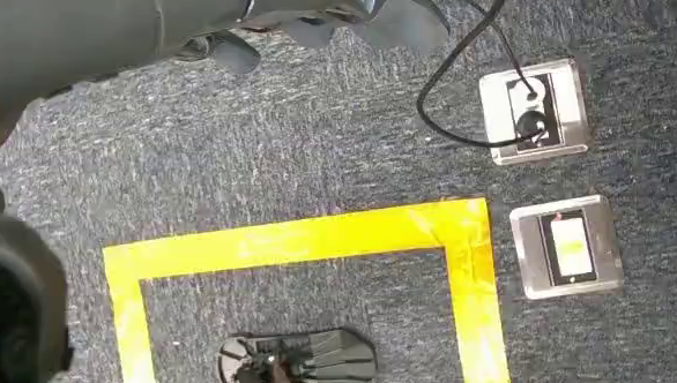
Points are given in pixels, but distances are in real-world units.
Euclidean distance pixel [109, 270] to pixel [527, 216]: 51 cm
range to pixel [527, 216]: 52 cm
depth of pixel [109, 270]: 64 cm
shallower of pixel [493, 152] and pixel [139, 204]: Pixel [493, 152]
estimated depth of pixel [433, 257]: 54 cm
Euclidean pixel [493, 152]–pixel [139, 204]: 42 cm
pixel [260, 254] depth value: 59 cm
